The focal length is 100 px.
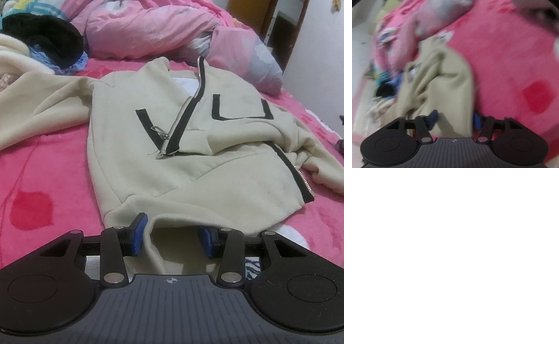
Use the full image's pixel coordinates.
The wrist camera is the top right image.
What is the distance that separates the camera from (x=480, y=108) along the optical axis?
169 millimetres

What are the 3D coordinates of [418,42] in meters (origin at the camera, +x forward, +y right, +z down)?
(0.647, -0.280, -0.353)

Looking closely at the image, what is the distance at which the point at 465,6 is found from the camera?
0.372m

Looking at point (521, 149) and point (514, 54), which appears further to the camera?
point (514, 54)

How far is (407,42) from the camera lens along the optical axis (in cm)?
59.2

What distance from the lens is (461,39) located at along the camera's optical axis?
326 millimetres

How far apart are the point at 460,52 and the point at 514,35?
172mm

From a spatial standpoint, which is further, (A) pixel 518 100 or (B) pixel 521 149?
(A) pixel 518 100

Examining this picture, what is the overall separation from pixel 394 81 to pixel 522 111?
0.850m

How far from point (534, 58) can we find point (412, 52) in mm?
750

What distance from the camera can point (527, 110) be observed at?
0.357 feet

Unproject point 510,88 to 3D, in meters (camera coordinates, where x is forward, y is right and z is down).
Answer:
(0.143, 0.093, 0.000)

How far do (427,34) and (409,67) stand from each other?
0.261 meters

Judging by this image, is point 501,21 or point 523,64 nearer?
point 523,64

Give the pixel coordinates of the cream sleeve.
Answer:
[450,84]

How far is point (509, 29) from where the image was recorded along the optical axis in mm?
189

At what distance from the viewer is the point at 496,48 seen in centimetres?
19.7

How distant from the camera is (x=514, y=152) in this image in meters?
0.042
